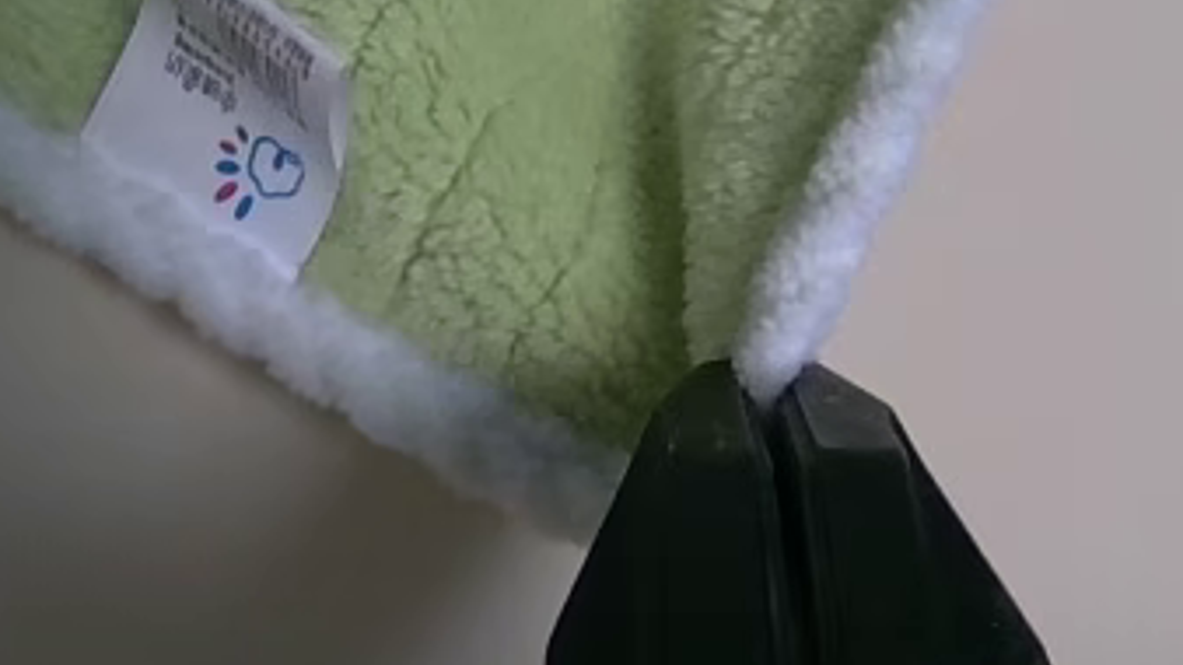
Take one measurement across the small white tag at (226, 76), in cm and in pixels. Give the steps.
Real span ≈ 2.0 cm
Edge pixels: (160, 180), (272, 6)
Span in pixels = √((272 - 160)² + (180 - 6)²) = 207 px
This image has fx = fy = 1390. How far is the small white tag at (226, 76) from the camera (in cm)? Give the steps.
Distance from the camera = focal length × real span / span in pixels = 1390 × 2.0 / 207 = 13.4 cm
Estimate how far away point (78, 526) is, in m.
0.152
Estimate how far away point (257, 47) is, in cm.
13.0
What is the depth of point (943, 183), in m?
0.184
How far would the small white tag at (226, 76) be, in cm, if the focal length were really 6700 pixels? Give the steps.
Distance from the camera = focal length × real span / span in pixels = 6700 × 2.0 / 207 = 64.7 cm
